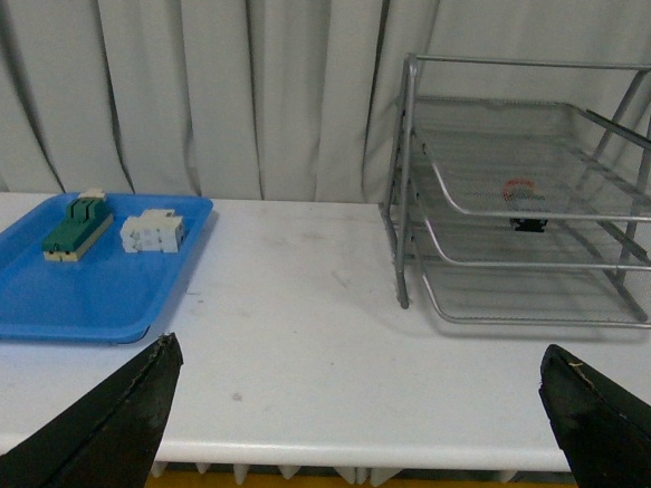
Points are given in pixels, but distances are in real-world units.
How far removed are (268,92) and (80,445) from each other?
2.126ft

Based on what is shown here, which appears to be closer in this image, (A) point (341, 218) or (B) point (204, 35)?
(B) point (204, 35)

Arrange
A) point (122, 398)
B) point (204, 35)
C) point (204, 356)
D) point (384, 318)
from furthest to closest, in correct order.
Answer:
point (204, 35)
point (384, 318)
point (204, 356)
point (122, 398)

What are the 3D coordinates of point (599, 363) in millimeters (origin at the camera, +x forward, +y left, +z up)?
(474, -289, -126)

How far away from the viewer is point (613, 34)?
621 millimetres

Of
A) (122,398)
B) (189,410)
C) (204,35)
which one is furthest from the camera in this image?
(204,35)

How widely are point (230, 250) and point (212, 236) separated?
2.15 inches

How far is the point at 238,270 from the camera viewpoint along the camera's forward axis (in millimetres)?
594

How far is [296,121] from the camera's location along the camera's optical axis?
69.5cm

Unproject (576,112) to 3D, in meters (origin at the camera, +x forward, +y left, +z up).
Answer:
(0.648, -0.362, 0.190)

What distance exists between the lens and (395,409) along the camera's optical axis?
41.0 centimetres

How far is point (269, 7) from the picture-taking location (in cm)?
59.6

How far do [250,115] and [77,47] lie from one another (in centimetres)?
26.4

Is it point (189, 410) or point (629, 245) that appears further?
point (629, 245)

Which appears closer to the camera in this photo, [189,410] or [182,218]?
[189,410]

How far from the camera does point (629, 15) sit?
60.7 centimetres

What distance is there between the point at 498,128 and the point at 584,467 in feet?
2.178

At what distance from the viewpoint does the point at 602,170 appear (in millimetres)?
606

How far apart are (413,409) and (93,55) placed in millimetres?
643

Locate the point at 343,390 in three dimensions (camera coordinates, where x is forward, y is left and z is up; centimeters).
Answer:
(42.7, -1.7, -14.0)

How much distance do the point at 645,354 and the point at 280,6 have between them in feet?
2.003

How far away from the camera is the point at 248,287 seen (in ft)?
1.846

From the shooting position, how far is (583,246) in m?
0.637
